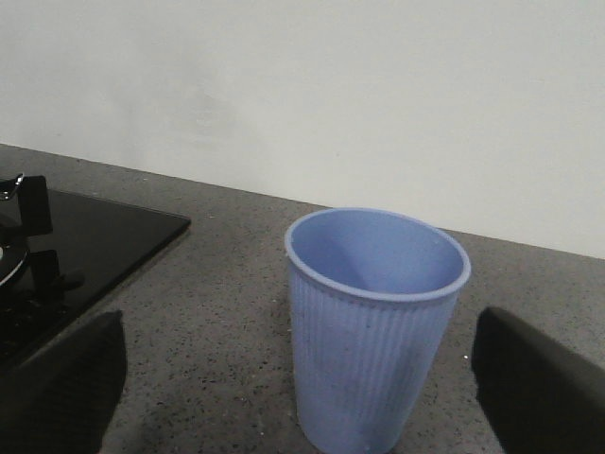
Query: What's the distance between the gripper's fingertips and the pale blue ribbed cup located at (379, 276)? Answer in cm. Tell me briefly.
Result: It measures 13.2 cm.
